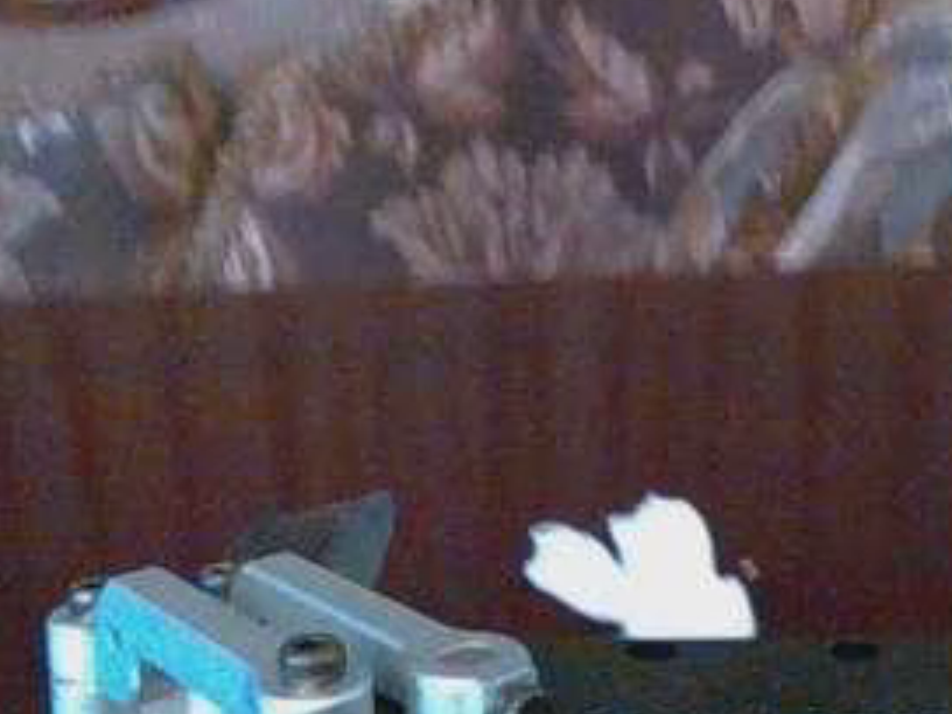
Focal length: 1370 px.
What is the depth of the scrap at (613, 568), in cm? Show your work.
Physical span ≈ 5.3 cm
Opposite edges: (526, 568), (719, 568)
Span in the image = 719 − 526 = 193 px
Depth = focal length × physical span ÷ span in the image = 1370 × 5.3 ÷ 193 = 37.6 cm
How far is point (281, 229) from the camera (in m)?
1.45
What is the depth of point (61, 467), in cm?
43.4
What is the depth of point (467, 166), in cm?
145.7
